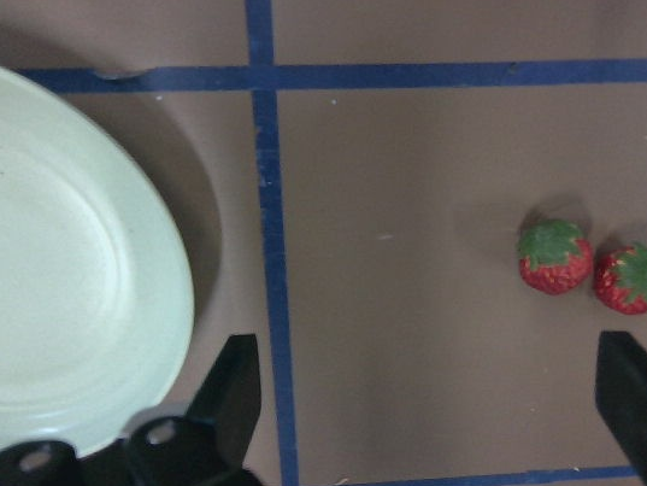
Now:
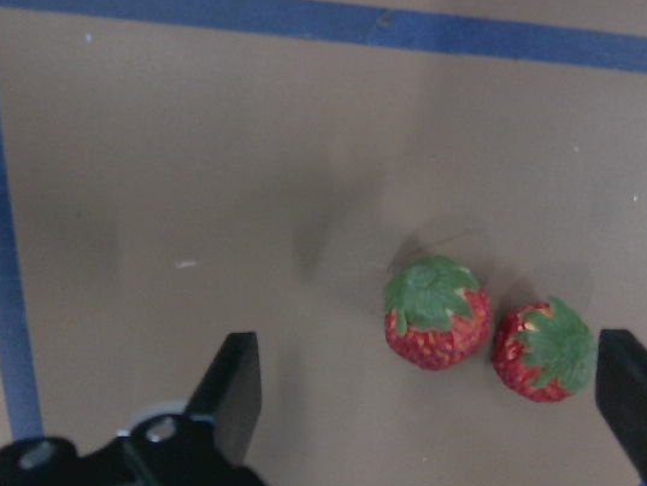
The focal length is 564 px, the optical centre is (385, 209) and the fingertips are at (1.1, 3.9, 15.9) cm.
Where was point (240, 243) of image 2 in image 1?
[420, 220]
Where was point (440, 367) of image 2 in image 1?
[561, 291]
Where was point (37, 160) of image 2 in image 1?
[300, 178]
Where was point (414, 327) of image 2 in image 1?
[542, 265]
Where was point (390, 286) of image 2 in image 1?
[522, 241]
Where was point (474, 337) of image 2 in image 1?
[583, 269]
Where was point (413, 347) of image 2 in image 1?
[542, 279]
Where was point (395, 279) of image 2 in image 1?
[525, 236]
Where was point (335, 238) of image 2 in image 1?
[482, 212]
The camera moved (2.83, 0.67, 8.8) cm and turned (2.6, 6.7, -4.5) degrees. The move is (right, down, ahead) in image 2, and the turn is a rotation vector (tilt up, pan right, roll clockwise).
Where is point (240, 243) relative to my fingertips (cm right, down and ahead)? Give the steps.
In image 1: (420, 220)
Lens distortion: small
Without the rotation = (420, 220) rotated by (-2.6, -6.7, 4.5) degrees = (352, 246)
Parallax in x = 352 − 240 = 112 px
Pixels from centre = 352 − 385 = -33 px
Depth = (focal length × move right − pixels from centre × move ahead) / parallax = (564 × 2.83 − (-33) × 8.8) / 112 = (1596.12 − (-290.4)) / 112 = 1886.52 / 112 = 16.8 cm
Right of the camera = (x − centre x) × depth / focal length = (240 − 385) × 16.8 / 564 = -4.3 cm
Down from the camera = (y − centre y) × depth / focal length = (243 − 209) × 16.8 / 564 = 1.0 cm
From the fingertips = (right, down, depth) − fingertips = (-4.3, 1.0, 16.8) − (1.1, 3.9, 15.9) = (-5.4, -2.9, 0.9) cm
If I closed now, would that point be between the fingertips? no
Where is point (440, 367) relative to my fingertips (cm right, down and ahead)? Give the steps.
In image 1: (561, 291)
Lens distortion: small
Without the rotation = (561, 291) rotated by (-2.6, -6.7, 4.5) degrees = (484, 325)
Parallax in x = 484 − 440 = 44 px
Pixels from centre = 484 − 385 = 99 px
Depth = (focal length × move right − pixels from centre × move ahead) / parallax = (564 × 2.83 − 99 × 8.8) / 44 = (1596.12 − 871.2) / 44 = 724.92 / 44 = 16.5 cm
Right of the camera = (x − centre x) × depth / focal length = (440 − 385) × 16.5 / 564 = 1.6 cm
Down from the camera = (y − centre y) × depth / focal length = (367 − 209) × 16.5 / 564 = 4.6 cm
From the fingertips = (right, down, depth) − fingertips = (1.6, 4.6, 16.5) − (1.1, 3.9, 15.9) = (0.5, 0.7, 0.6) cm
If I closed now, would that point be between the fingertips? maybe
